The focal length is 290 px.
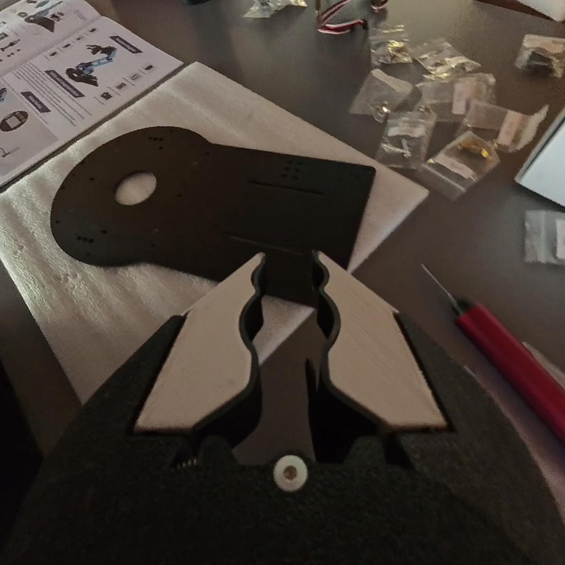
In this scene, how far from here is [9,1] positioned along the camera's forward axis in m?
0.531

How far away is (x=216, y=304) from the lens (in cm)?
10.0

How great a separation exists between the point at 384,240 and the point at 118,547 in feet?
0.693

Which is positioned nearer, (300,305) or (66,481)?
(66,481)

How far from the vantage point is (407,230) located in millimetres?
216

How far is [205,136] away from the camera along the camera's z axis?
29.4cm

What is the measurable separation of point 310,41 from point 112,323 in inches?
14.42

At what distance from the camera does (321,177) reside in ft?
0.803

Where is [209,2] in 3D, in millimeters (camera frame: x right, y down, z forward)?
(-101, -393, 419)

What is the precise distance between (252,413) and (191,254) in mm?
179

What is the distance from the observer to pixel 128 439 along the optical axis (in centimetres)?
6.2

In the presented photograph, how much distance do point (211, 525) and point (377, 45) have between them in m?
0.413

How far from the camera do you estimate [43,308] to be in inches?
9.32

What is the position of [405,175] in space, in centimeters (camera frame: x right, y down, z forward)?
(10.2, -8.9, 23.9)

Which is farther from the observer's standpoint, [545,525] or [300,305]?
[300,305]

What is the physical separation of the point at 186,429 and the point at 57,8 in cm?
67.0

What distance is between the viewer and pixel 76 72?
39.0 cm

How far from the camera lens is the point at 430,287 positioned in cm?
19.5

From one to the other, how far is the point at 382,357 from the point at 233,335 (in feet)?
0.139

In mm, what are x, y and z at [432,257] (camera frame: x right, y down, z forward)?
(107, -18, 204)
